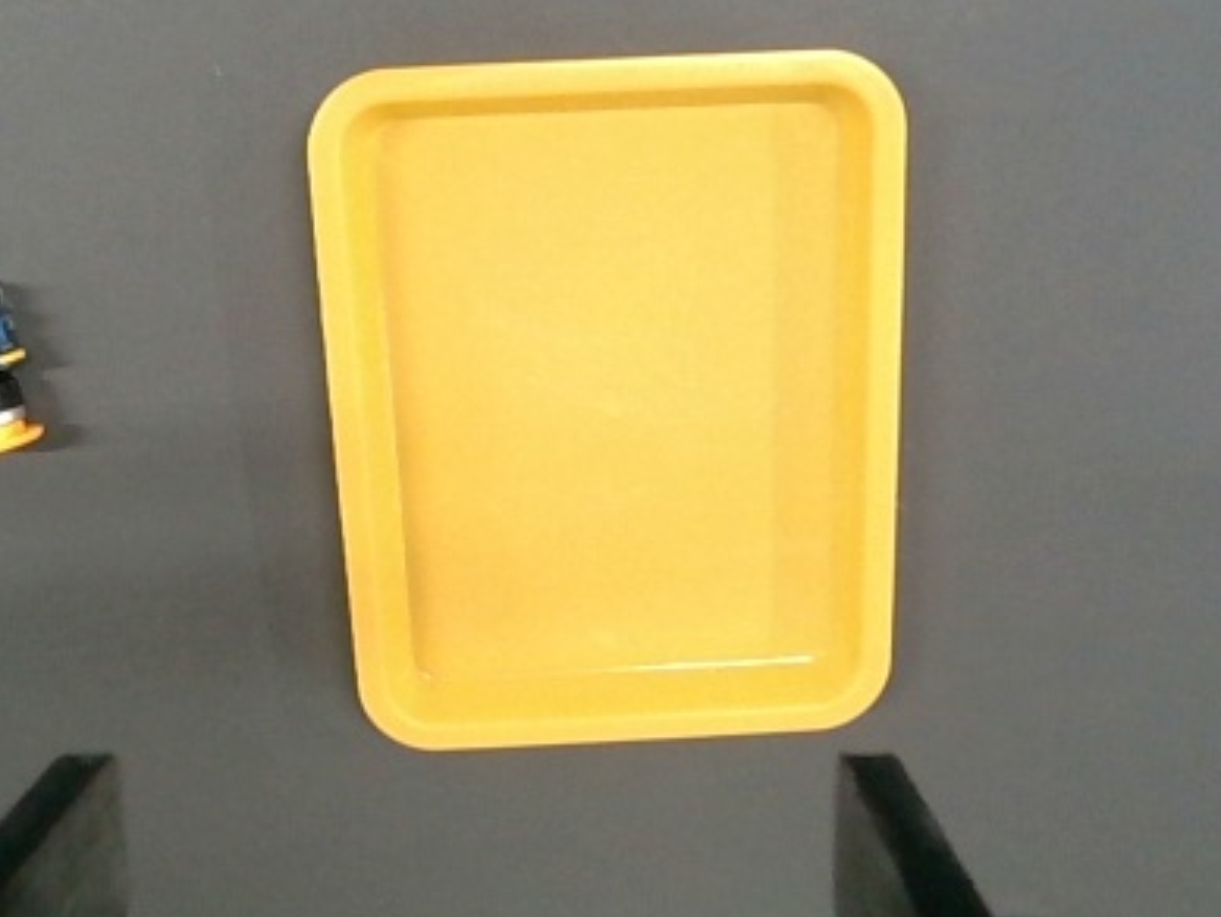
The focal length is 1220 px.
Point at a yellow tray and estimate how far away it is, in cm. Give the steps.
Pixel: (613, 277)
Opposite edges: (602, 62), (634, 737)
Size in the image = √((634 - 602)² + (737 - 62)²) = 676 px
Real size ≈ 33.3 cm
Distance from the camera = focal length × real size / size in the image = 1220 × 33.3 / 676 = 60.1 cm
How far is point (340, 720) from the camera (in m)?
0.641
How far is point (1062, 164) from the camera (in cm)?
57.3
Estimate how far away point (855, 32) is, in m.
0.557
